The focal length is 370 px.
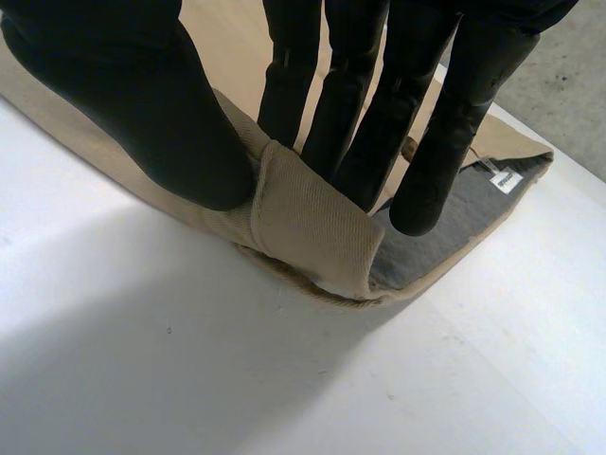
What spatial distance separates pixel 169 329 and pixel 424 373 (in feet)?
0.306

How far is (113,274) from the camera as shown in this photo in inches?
4.56

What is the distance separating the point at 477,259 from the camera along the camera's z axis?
0.680 ft

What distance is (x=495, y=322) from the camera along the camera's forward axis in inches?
6.90

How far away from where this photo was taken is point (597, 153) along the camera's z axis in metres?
0.540

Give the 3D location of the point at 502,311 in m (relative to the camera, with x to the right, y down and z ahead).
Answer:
(0.100, 0.043, 0.183)

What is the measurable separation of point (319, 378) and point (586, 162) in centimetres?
61.9

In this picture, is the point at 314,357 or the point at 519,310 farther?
the point at 519,310

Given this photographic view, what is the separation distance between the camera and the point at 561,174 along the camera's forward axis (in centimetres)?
44.1

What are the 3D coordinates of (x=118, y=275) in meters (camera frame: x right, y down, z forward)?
(-0.057, 0.016, 0.116)

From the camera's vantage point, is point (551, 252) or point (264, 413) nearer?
point (264, 413)

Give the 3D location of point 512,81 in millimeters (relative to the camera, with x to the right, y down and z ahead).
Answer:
(335, -225, 582)

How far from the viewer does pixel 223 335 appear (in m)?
0.118

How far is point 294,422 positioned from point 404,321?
0.064 m

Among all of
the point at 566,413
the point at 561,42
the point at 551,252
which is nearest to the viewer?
the point at 566,413

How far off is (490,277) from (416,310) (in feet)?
0.220

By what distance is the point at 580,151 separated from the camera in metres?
0.552

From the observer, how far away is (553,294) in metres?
0.214

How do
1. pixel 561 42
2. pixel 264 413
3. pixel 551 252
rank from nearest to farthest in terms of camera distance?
pixel 264 413
pixel 551 252
pixel 561 42

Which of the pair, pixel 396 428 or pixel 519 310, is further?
pixel 519 310

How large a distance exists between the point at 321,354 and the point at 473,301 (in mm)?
93

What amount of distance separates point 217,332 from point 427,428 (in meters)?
0.077

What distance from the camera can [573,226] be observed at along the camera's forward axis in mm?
313
